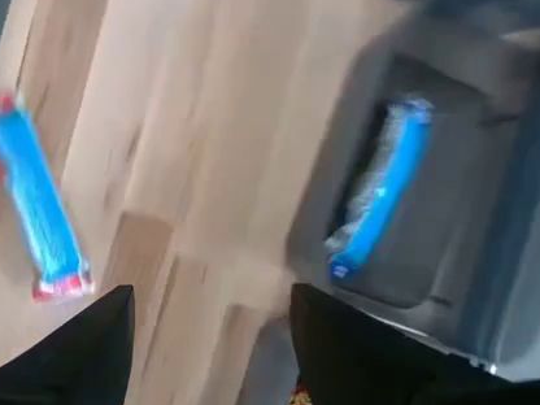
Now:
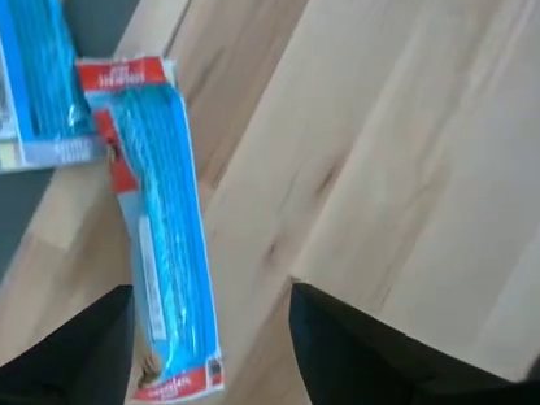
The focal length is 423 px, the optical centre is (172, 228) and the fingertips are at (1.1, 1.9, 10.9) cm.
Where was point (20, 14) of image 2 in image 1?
out of view
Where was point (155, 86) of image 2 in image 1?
[10, 113]
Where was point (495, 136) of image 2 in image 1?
[230, 100]
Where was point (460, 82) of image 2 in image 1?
[200, 71]
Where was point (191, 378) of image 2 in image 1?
[70, 281]
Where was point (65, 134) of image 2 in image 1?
out of view
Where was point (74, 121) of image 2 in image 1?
out of view
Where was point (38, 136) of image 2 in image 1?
out of view
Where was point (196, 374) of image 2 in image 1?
[73, 279]
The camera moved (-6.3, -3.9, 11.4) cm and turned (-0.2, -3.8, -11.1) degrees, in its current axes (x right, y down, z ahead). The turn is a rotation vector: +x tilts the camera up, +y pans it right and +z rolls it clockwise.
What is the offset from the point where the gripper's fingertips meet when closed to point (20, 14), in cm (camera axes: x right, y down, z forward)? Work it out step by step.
Same point in image 1: out of view, so can't triangulate
Estimated depth ~ 14.1 cm
Right of the camera = (x - centre x) * depth / focal length = (20 - 172) * 14.1 / 423 = -5.1 cm
Down from the camera = (y - centre y) * depth / focal length = (14 - 228) * 14.1 / 423 = -7.1 cm
Offset = (right, down, depth) - fingertips = (-5.1, -7.1, 14.1) - (1.1, 1.9, 10.9) = (-6.2, -9.0, 3.2) cm
Would the fingertips close on that exact spot? no
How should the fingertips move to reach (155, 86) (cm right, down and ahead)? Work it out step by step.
Same point in image 1: (10, 113)
Lens distortion: small
Corrected for the turn = (10, 113) rotated by (0.2, 3.8, 11.1) degrees = (66, 88)
Parallax in x = 66 - 155 = -89 px
Pixels from centre = 66 - 172 = -106 px
Depth = (focal length * move right - pixels from centre * move ahead) / parallax = (423 * (-6.3) - (-106) * 11.4) / (-89) = (-2664.9 - (-1208.4)) / (-89) = -1456.5 / (-89) = 16.4 cm
Right of the camera = (x - centre x) * depth / focal length = (155 - 172) * 16.4 / 423 = -0.7 cm
Down from the camera = (y - centre y) * depth / focal length = (86 - 228) * 16.4 / 423 = -5.5 cm
Offset = (right, down, depth) - fingertips = (-0.7, -5.5, 16.4) - (1.1, 1.9, 10.9) = (-1.8, -7.4, 5.5) cm
Would the fingertips close on that exact spot? no
